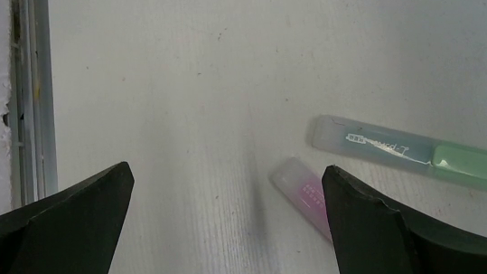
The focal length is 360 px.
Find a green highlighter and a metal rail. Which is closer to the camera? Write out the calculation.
Green highlighter: at (413, 152), depth ≈ 21.9 cm
Metal rail: at (29, 48), depth ≈ 33.2 cm
Compare the depths: 21.9 < 33.2
Closer: green highlighter
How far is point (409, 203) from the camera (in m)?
0.226
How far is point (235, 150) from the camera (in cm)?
25.8
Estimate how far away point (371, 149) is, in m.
0.226
